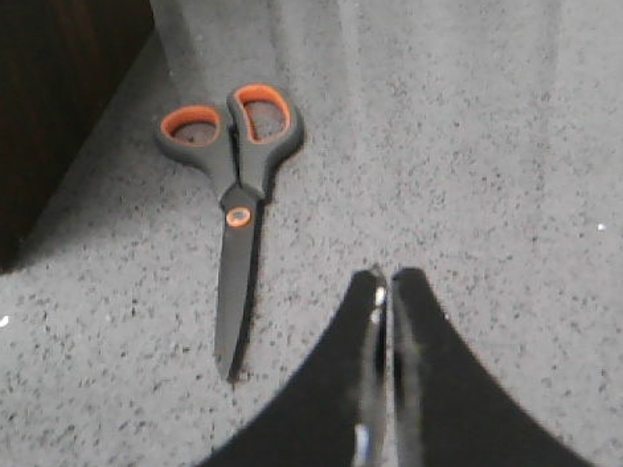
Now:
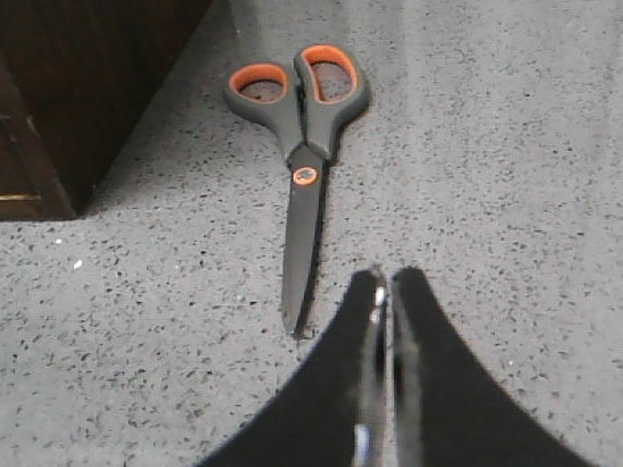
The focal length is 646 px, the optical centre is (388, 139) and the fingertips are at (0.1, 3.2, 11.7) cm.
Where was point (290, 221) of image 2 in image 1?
[224, 263]
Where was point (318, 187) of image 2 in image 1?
[252, 227]
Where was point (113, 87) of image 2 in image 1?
[37, 138]
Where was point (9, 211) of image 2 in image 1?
out of view
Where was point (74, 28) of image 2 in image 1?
out of view
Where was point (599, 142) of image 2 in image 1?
[526, 167]
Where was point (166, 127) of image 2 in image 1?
[95, 175]
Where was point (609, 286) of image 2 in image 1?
[537, 307]
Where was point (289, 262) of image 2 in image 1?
[223, 305]
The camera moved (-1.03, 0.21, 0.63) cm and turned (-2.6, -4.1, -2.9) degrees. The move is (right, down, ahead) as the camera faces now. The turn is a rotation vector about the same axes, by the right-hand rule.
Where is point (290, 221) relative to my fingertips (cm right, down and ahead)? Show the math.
Match in image 1: (224, 263)
Lens distortion: small
With the camera's turn undone = (224, 263) rotated by (2.6, 4.1, 2.9) degrees = (268, 224)
Disparity in x = 268 - 290 = -22 px
Pixels from centre = 268 - 388 = -120 px
Depth = (focal length * move right - pixels from centre * move ahead) / disparity = (646 * (-1.03) - (-120) * 0.63) / (-22) = (-665.38 - (-75.6)) / (-22) = -589.78 / (-22) = 26.8 cm
Right of the camera = (x - centre x) * depth / focal length = (290 - 388) * 26.8 / 646 = -4.1 cm
Down from the camera = (y - centre y) * depth / focal length = (221 - 139) * 26.8 / 646 = 3.4 cm
From the fingertips = (right, down, depth) - fingertips = (-4.1, 3.4, 26.8) - (0.1, 3.2, 11.7) = (-4.2, 0.2, 15.1) cm
Is that point where the fingertips would close? no
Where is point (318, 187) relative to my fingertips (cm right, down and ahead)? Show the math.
Match in image 1: (252, 227)
Lens distortion: small
With the camera's turn undone = (252, 227) rotated by (2.6, 4.1, 2.9) degrees = (297, 191)
Disparity in x = 297 - 318 = -21 px
Pixels from centre = 297 - 388 = -91 px
Depth = (focal length * move right - pixels from centre * move ahead) / disparity = (646 * (-1.03) - (-91) * 0.63) / (-21) = (-665.38 - (-57.33)) / (-21) = -608.05 / (-21) = 29.0 cm
Right of the camera = (x - centre x) * depth / focal length = (318 - 388) * 29.0 / 646 = -3.1 cm
Down from the camera = (y - centre y) * depth / focal length = (187 - 139) * 29.0 / 646 = 2.2 cm
From the fingertips = (right, down, depth) - fingertips = (-3.1, 2.2, 29.0) - (0.1, 3.2, 11.7) = (-3.2, -1.0, 17.3) cm
Is that point where the fingertips would close? no
